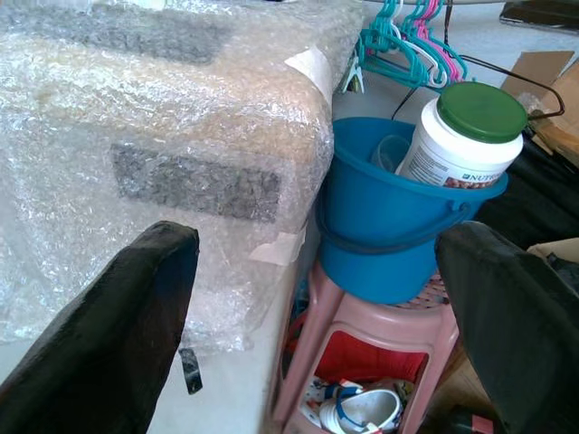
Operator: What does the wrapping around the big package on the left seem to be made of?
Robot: Clear plastic bubble wrap
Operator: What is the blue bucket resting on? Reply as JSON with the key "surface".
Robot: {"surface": "pink stool"}
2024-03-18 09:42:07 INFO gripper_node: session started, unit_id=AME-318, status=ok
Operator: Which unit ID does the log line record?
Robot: AME-318
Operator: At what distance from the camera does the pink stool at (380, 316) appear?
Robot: That's 626 mm.
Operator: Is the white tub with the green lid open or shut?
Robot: The tub is shut, with its green lid on.
